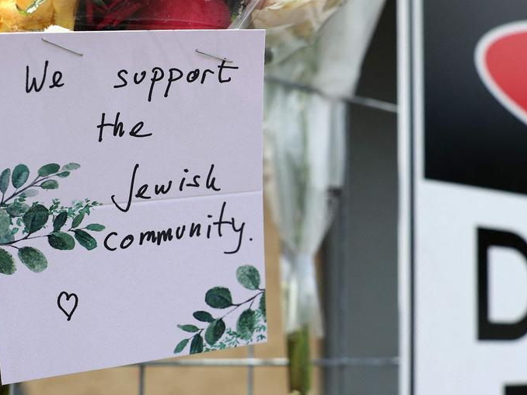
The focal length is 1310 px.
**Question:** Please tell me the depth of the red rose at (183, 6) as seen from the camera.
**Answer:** From the viewpoint of this photo, the red rose at (183, 6) is 66.5 cm away.

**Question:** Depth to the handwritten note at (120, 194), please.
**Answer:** Looking through the camera, the handwritten note at (120, 194) is about 66.0 cm away.

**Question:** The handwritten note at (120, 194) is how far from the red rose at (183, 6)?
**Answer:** The estimated distance from the handwritten note at (120, 194) to the red rose at (183, 6) is 10.0 cm.

